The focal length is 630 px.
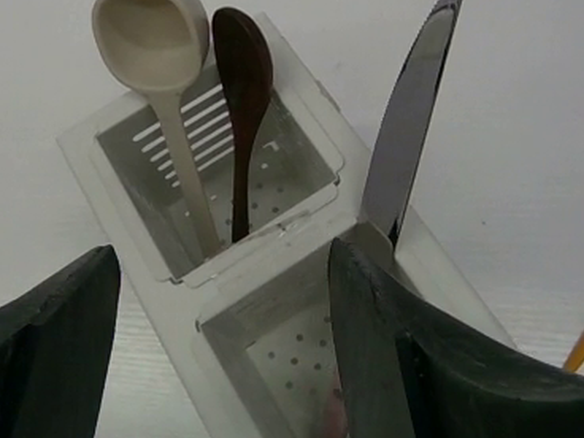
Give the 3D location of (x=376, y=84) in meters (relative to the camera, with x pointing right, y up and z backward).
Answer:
(0.053, 0.084, -0.393)

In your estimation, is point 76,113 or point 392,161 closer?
point 392,161

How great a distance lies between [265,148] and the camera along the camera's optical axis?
12.75 inches

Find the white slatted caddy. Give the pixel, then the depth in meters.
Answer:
(211, 308), 0.234 meters

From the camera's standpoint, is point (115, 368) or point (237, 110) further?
point (115, 368)

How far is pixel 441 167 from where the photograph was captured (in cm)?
37.4

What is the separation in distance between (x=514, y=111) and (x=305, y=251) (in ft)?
0.671

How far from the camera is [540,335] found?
1.124 ft

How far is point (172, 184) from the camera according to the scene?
1.111 ft

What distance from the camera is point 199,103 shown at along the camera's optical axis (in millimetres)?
282

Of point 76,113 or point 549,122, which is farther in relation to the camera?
point 76,113

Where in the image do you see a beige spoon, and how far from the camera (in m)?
(154, 46), 0.245 m

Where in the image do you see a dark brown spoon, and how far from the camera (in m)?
[242, 86], 0.254 m

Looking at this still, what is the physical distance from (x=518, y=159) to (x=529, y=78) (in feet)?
0.174

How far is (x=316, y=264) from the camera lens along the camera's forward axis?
0.252m

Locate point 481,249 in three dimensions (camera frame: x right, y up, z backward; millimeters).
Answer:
(105, -17, -358)

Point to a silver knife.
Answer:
(413, 118)

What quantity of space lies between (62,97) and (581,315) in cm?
34.4

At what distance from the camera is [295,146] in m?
0.281

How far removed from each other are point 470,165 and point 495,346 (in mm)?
296

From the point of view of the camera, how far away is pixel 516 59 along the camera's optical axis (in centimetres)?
38.7
